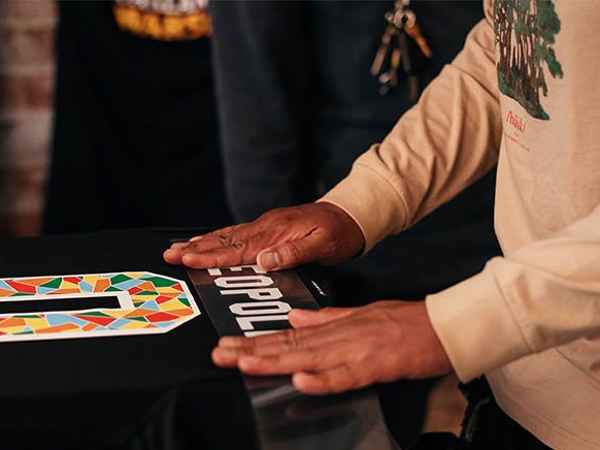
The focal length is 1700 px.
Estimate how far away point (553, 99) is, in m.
1.416
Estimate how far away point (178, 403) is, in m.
1.292
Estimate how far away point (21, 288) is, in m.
1.501
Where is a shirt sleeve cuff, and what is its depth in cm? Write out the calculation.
Location: (475, 326)
Edges: (453, 286), (498, 366)
Span in pixels = sqrt((498 - 453)^2 + (366 - 286)^2) = 92 px
Physical span: about 7.2 cm
Depth = focal length * physical span / span in pixels = 1700 * 7.2 / 92 = 133.0 cm
